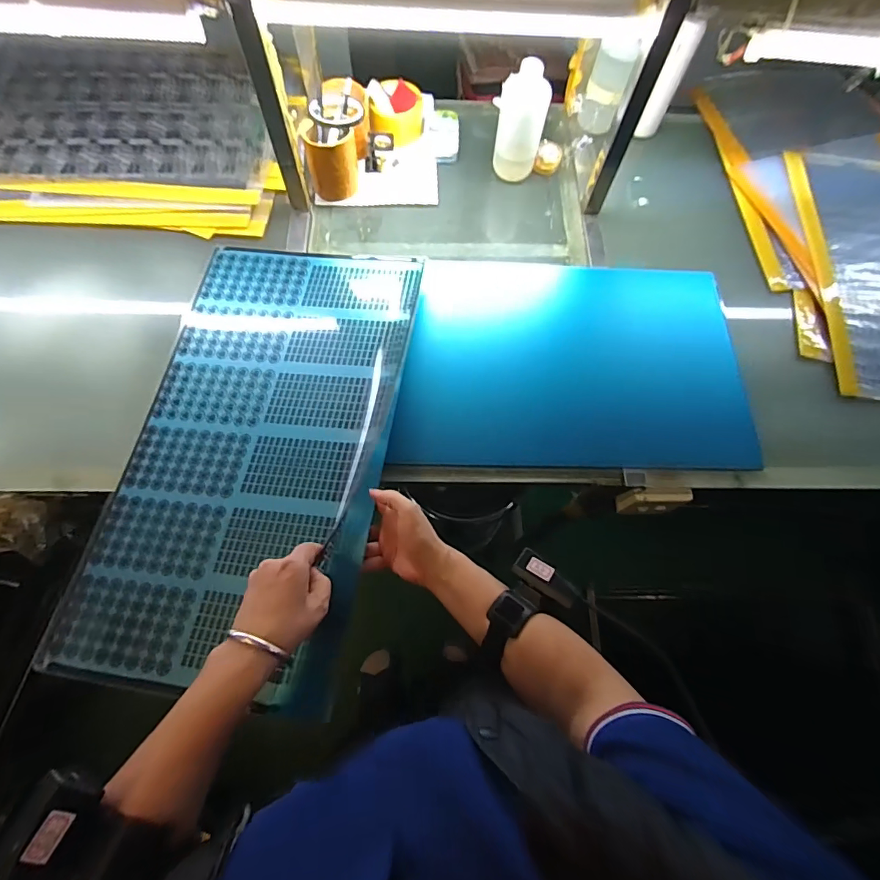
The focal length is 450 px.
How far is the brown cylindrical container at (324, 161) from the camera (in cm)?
76.0
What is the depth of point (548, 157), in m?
0.814
